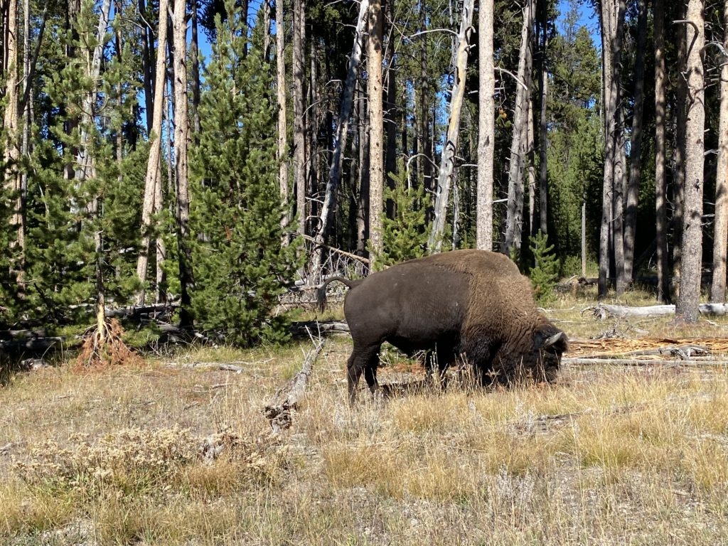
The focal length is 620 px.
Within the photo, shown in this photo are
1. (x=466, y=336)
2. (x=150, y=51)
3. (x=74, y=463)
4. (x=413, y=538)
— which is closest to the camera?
(x=413, y=538)

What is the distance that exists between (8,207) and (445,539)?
11198mm

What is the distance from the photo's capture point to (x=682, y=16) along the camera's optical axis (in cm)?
2262

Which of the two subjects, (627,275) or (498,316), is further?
(627,275)

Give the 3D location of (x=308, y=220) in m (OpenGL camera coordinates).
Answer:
(-2.58, 2.42, -28.80)

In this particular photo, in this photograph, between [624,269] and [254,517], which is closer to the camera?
[254,517]

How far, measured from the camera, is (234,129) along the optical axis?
1308 centimetres

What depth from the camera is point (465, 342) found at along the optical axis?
8.37 metres

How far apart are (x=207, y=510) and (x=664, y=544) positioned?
299 cm

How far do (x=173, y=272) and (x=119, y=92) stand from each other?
538 cm

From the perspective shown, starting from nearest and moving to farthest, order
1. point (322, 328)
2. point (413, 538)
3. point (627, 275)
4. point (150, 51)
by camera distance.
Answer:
point (413, 538) < point (322, 328) < point (627, 275) < point (150, 51)

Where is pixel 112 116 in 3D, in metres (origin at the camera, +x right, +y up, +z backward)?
(-4.51, 2.80, -11.16)

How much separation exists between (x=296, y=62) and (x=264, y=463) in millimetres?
22849

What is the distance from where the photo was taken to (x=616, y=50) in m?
23.0

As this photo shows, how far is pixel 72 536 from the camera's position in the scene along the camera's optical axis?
4.22 metres

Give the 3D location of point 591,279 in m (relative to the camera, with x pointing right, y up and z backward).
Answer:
(11.48, -0.31, -31.44)

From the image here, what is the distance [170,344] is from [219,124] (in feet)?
16.3

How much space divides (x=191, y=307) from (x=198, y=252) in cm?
118

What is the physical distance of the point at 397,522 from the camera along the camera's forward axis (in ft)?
13.7

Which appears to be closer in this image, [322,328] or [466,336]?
[466,336]

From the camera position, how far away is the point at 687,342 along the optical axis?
11016mm

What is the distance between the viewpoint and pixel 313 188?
33719 millimetres

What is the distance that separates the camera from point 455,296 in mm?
8352
